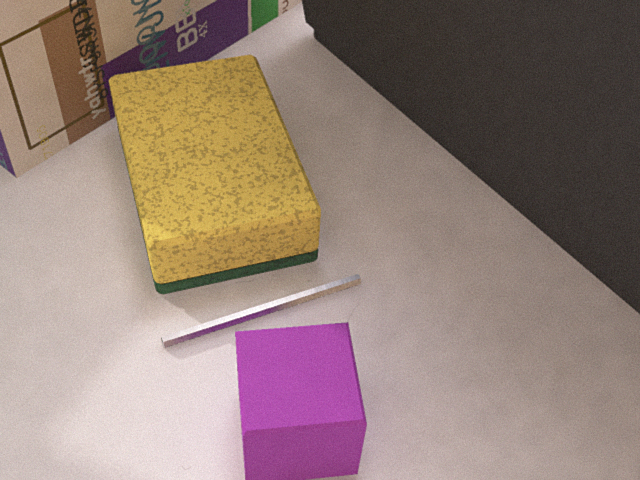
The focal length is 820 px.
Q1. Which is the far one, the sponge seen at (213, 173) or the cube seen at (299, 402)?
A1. the sponge

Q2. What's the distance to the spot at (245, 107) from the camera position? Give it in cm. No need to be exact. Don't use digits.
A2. thirty-five centimetres

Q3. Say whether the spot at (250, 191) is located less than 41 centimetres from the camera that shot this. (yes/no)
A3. yes

